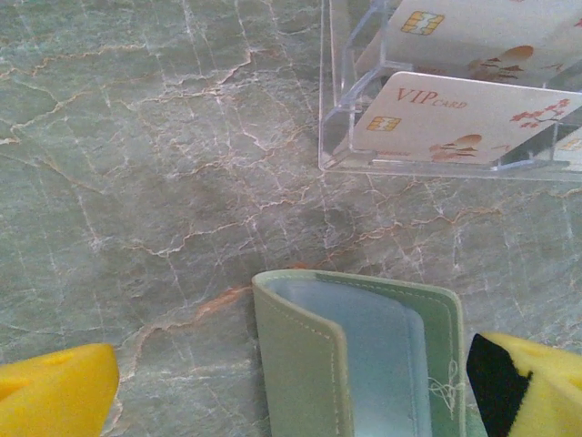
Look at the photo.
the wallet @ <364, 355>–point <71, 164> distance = 13.2 cm
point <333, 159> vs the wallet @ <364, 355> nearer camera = the wallet @ <364, 355>
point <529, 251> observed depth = 19.9 cm
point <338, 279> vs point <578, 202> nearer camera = point <338, 279>
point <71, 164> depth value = 13.7 cm
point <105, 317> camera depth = 14.5 cm
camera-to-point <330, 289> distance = 14.2 cm
